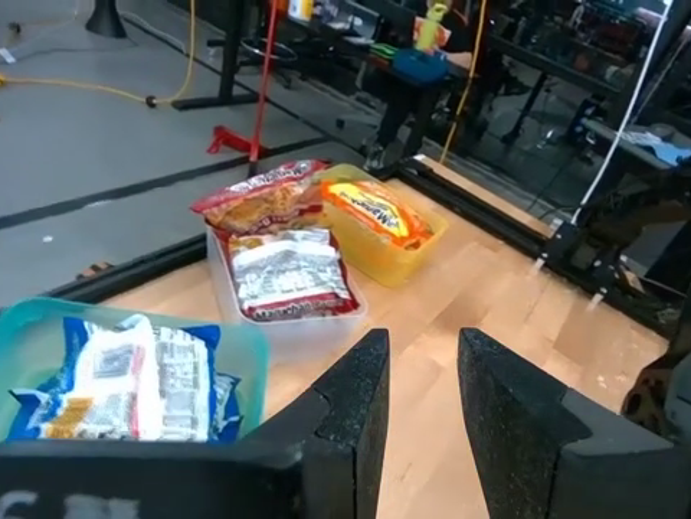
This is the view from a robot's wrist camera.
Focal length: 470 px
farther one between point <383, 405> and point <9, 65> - point <9, 65>
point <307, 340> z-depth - 44.9 centimeters
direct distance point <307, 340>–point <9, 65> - 288.2 centimeters
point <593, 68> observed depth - 312.0 centimeters
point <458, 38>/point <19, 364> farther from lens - point <458, 38>
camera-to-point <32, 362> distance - 38.1 centimeters
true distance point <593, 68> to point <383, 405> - 374.7 centimeters
